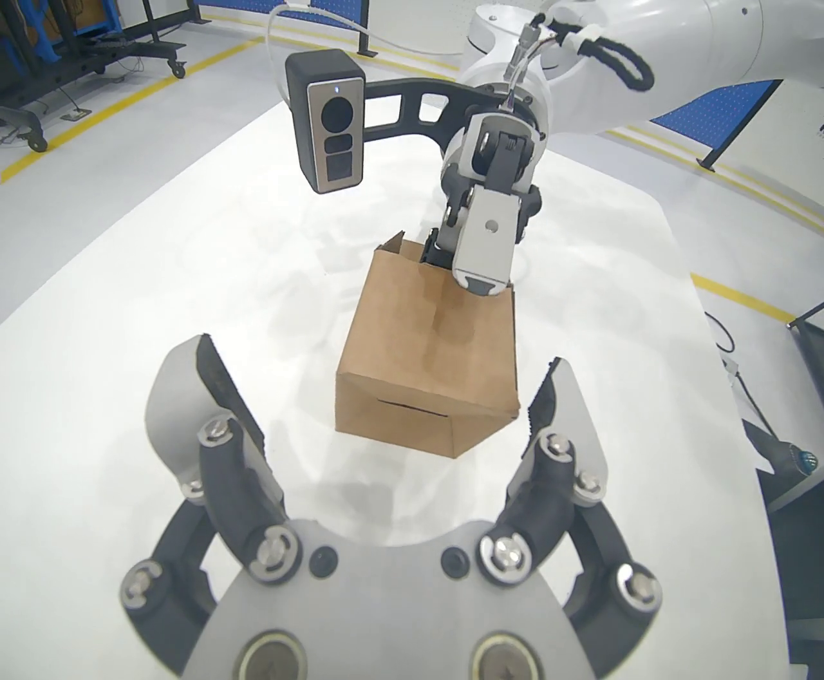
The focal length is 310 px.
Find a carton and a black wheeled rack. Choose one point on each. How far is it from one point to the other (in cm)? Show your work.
Carton: pixel (427, 341), depth ≈ 14.5 cm
Black wheeled rack: pixel (96, 50), depth ≈ 140.2 cm
Difference across the image ≈ 224.7 cm
Depth difference = 140.2 - 14.5 = 125.7 cm
Straight-line distance = √(difference across the image² + depth difference²) = √(224.7² + 125.7²) = 257.5 cm
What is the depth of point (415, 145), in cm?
41.0
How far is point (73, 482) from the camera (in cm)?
14.9
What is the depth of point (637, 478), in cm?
21.4
